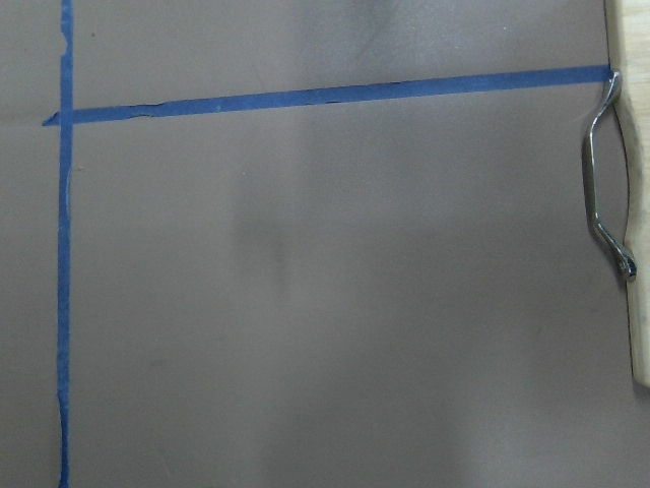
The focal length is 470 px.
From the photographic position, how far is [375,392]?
29.1 cm

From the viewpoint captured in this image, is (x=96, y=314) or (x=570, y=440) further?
(x=96, y=314)

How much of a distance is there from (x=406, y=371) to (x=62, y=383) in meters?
0.236

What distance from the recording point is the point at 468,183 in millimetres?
287

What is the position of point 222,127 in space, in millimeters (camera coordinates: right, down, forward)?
(-69, -77, 315)

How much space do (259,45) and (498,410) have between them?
276mm

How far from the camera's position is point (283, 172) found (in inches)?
12.08

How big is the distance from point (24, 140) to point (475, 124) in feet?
1.030

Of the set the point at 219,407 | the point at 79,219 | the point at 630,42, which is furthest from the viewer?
the point at 79,219

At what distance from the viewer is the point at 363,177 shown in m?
0.298

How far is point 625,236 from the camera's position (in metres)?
0.269

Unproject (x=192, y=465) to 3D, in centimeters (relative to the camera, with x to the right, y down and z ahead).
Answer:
(-8.8, 14.6, 30.7)

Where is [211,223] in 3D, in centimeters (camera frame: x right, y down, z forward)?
(-7.6, -1.3, 31.3)

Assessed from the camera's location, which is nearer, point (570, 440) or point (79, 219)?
point (570, 440)

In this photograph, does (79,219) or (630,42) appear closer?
(630,42)

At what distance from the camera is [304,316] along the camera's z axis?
0.300m

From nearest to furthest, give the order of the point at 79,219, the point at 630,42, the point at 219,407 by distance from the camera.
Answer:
the point at 630,42 < the point at 219,407 < the point at 79,219

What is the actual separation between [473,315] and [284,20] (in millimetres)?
225

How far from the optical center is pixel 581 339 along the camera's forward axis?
0.273 metres

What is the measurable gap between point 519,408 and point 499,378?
2.0 centimetres

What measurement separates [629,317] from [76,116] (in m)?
0.379

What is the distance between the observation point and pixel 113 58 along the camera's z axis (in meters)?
0.330

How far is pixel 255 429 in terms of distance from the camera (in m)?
0.302
